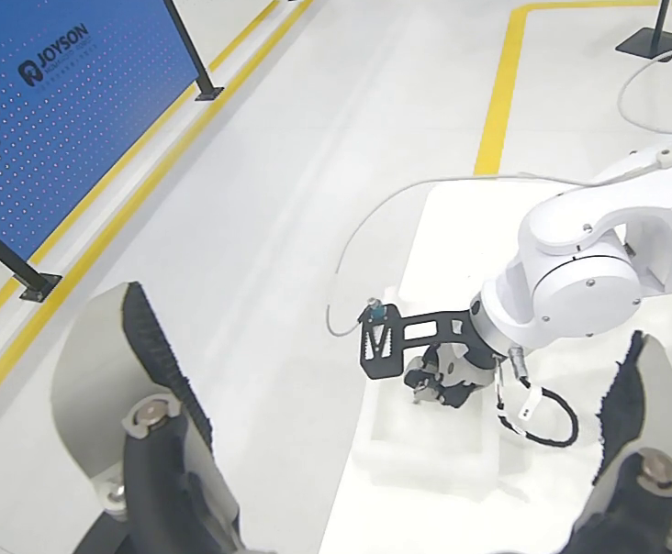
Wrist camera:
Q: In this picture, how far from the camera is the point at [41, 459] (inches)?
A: 54.5 inches.
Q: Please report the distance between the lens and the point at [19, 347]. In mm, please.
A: 1776 millimetres.
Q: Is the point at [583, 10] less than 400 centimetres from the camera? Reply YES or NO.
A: YES.
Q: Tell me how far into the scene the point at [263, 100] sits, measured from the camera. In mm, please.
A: 2607 millimetres.
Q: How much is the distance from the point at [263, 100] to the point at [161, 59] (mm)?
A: 554 millimetres.
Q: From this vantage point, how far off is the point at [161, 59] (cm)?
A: 246.5 centimetres.
